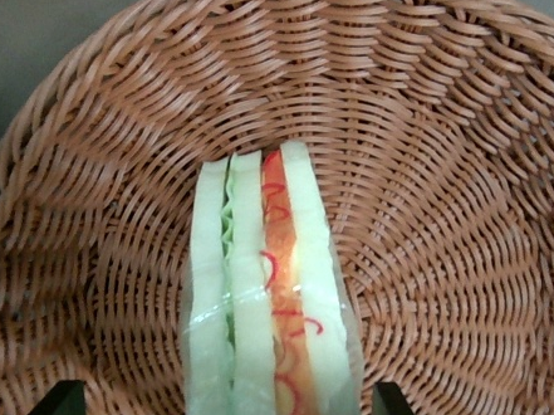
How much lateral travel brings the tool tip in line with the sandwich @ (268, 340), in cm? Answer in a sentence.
The lateral move that lines the hand up with the sandwich @ (268, 340) is 1.2cm to the right.
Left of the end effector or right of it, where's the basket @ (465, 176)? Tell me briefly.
Measured against the claw, the basket @ (465, 176) lies right.
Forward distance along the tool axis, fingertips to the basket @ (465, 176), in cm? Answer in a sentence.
The forward offset of the basket @ (465, 176) from the gripper's fingertips along the tool axis is 7.6cm.
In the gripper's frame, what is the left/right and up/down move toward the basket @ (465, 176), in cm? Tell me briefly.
Go 10.5cm to the right and 6.7cm up.
